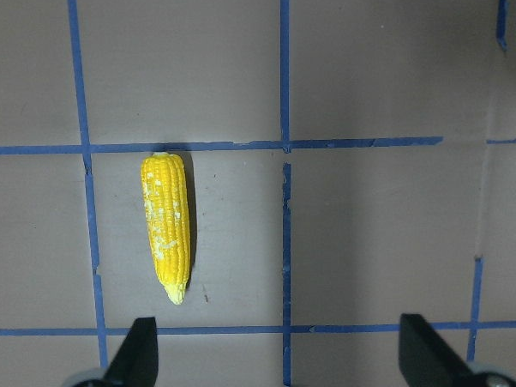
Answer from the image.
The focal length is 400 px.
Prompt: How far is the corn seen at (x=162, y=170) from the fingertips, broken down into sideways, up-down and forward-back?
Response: Shift 4.0 inches to the left, 1.6 inches up and 10.8 inches forward.

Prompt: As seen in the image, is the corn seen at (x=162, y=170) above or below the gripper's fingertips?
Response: The corn seen at (x=162, y=170) appears above the gripper's fingertips in the image.

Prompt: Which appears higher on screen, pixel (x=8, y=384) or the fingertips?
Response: The fingertips are higher in the frame.

